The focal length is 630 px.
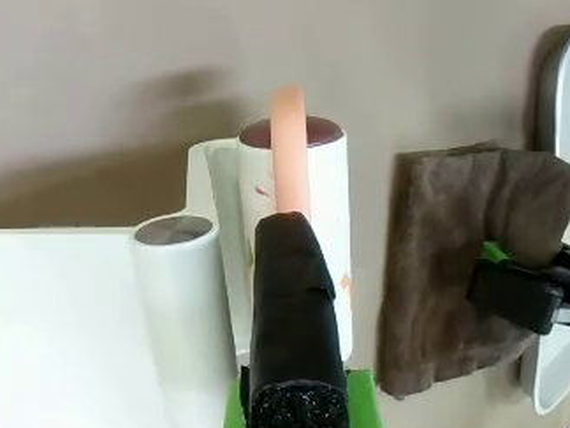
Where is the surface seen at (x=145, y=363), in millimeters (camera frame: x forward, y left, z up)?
(202, 46, -49)

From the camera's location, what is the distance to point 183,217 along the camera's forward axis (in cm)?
18.3

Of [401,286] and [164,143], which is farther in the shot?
[401,286]

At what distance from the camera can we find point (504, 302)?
376mm

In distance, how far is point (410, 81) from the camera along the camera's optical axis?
368mm

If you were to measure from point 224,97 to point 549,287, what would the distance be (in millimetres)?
221

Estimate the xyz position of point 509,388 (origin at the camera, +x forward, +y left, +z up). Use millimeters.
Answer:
(559, -212, -163)

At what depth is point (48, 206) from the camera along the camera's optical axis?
236 millimetres

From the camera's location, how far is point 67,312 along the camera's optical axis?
0.202m

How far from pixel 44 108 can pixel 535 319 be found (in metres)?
0.293

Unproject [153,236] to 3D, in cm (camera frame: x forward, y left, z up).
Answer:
(17.4, 3.7, -0.6)

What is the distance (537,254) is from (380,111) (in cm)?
13.9

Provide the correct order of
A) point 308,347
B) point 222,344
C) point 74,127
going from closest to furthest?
point 308,347
point 222,344
point 74,127

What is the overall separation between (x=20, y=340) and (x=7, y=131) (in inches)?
3.01

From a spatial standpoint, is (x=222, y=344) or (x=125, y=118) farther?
(x=125, y=118)

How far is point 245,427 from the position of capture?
12.6 centimetres

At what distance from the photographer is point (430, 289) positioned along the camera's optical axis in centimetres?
39.7

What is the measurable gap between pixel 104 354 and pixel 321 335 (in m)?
0.105

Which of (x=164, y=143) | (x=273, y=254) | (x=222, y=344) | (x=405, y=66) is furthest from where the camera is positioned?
(x=405, y=66)

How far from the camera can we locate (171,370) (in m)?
0.183

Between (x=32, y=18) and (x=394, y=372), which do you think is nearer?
(x=32, y=18)

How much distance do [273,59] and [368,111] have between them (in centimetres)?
7.6

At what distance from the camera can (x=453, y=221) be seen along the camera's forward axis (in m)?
0.395
